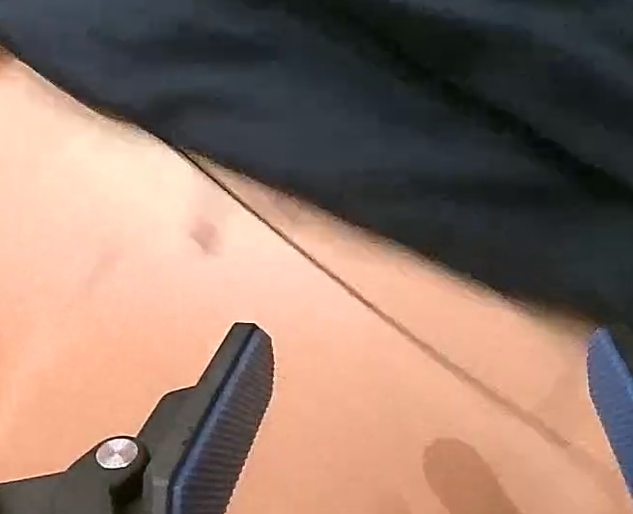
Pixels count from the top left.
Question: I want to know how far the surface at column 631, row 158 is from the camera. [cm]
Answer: Its depth is about 14.1 cm.

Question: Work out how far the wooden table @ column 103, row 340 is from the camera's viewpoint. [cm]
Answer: Close to 20.0 cm.

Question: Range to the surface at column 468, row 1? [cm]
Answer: Approximately 16.0 cm.

